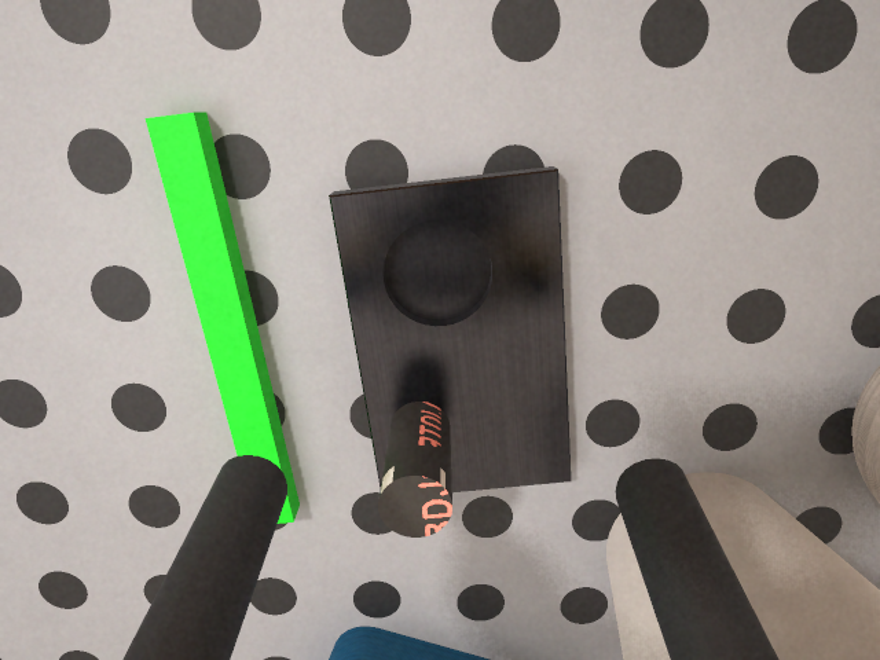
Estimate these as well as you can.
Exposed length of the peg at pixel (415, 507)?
38mm.
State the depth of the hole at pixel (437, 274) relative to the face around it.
5mm.
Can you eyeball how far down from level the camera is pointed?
69°.
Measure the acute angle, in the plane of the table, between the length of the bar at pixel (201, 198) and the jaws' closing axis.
84°.
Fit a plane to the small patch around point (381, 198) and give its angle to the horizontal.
2°.
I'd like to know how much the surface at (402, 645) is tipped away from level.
90°.
